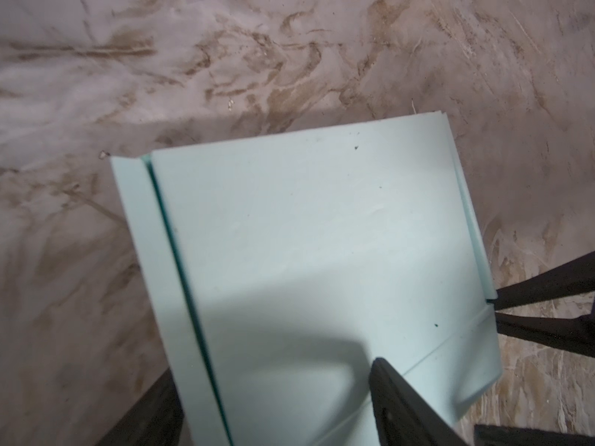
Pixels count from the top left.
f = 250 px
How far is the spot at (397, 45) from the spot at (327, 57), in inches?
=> 2.8 inches
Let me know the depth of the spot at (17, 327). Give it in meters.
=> 0.081 meters
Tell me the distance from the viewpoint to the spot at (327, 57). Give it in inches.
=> 6.7 inches
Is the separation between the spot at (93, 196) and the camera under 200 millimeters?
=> yes
